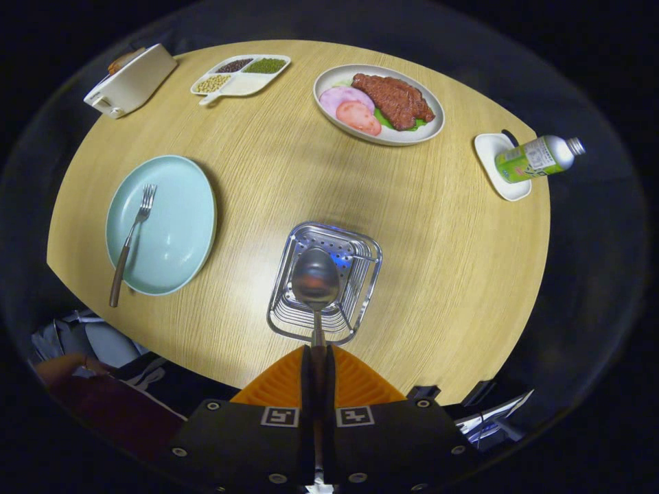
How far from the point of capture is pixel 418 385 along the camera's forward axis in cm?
26.8

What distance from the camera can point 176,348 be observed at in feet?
0.81

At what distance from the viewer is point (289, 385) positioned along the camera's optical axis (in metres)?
0.09

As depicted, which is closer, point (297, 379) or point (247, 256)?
point (297, 379)

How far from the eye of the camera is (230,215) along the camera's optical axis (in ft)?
0.84

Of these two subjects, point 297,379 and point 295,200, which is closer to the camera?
point 297,379

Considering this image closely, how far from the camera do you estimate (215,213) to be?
0.23 m

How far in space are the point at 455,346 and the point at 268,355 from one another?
0.908ft

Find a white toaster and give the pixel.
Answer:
(131, 81)

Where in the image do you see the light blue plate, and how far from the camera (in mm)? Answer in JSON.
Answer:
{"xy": [179, 233], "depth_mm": 244}

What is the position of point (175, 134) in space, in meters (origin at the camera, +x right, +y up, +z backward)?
(-0.238, 0.209, -0.248)

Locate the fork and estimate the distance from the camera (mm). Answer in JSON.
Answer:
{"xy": [132, 230], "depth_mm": 233}

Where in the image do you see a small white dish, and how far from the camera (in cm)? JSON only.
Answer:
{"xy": [495, 171], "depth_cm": 27.9}

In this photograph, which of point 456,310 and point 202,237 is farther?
point 456,310

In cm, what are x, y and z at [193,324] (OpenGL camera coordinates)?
(-18.5, -11.9, -24.9)

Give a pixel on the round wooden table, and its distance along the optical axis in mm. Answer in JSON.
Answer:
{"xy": [436, 261], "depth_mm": 273}

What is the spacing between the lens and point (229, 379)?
25.4 cm

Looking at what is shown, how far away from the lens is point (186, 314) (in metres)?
0.25

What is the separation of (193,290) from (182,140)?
25.6 centimetres

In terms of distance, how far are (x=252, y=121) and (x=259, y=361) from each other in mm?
385

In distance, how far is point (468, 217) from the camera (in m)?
0.28

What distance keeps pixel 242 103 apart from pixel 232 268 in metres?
0.29

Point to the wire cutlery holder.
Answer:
(362, 285)
